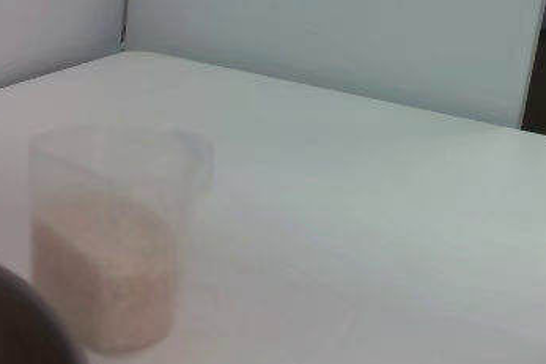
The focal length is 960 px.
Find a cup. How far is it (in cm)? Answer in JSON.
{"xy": [115, 235], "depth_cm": 36.5}
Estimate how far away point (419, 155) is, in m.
0.701
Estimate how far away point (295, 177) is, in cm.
61.9
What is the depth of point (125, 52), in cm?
87.2
